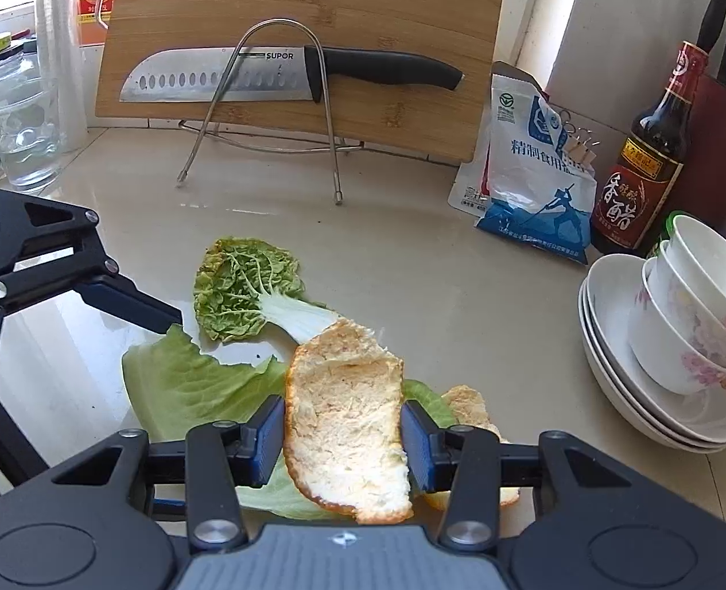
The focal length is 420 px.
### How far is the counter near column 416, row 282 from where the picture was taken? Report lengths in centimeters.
31.3 centimeters

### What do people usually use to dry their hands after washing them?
A towel

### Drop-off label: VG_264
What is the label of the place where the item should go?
VG_264

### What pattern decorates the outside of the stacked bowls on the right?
The white bowls are decorated with pink flowers.

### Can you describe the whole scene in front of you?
My gripper is holding a piece of peel over a pale kitchen counter, with leafy vegetable scraps lying just beyond it. A knife and a wooden board stand at the back near a wire stand. On the right there are a white and blue packet, a dark bottle, and stacked white dishes.

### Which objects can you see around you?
I can see a knife, a wooden board, a metal stand, a glass, leafy scraps, pieces of peel, a salt-like packet, a dark bottle, and some bowls and plates.

